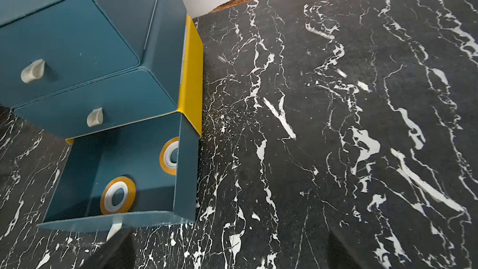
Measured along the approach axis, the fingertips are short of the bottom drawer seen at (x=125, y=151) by twenty-four centimetres.
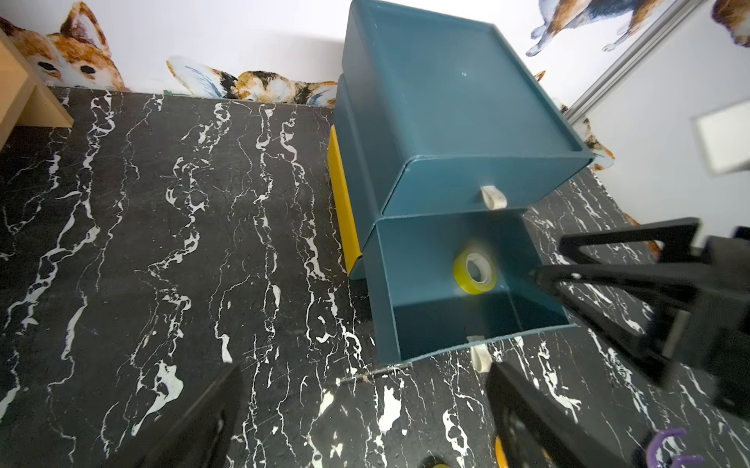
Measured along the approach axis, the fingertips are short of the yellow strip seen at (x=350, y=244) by twenty-three centimetres.
